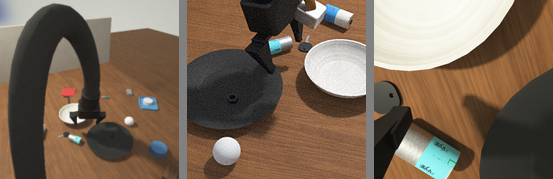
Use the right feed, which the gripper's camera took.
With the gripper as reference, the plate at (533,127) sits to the right.
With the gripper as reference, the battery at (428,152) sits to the left.
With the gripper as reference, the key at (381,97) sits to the left.
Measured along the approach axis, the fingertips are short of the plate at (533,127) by 2.9 cm.
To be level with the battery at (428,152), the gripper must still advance 1.7 cm.
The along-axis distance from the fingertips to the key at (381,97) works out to 4.8 cm.
